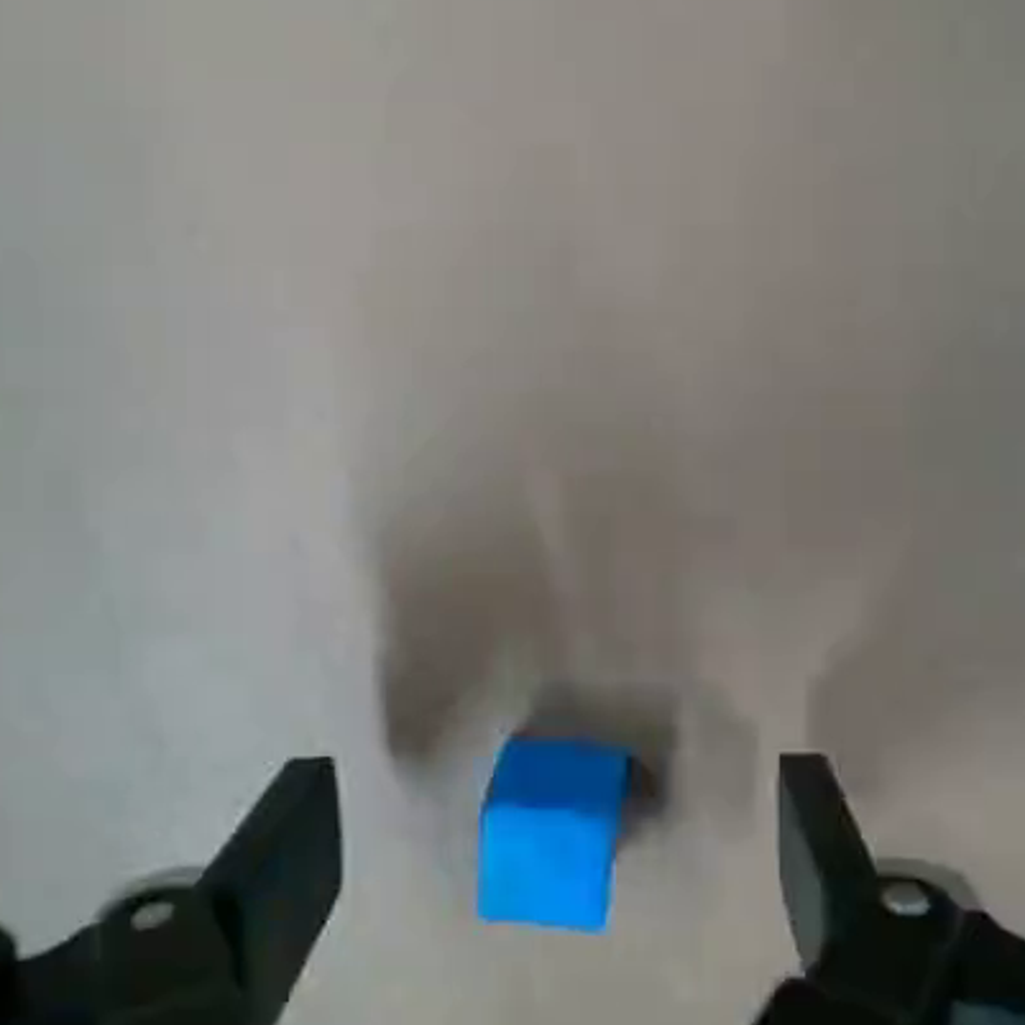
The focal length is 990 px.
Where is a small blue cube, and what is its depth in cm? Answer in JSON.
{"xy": [553, 834], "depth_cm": 13.6}
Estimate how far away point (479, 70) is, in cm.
14.4
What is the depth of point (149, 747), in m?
0.167
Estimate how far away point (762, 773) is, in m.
0.158
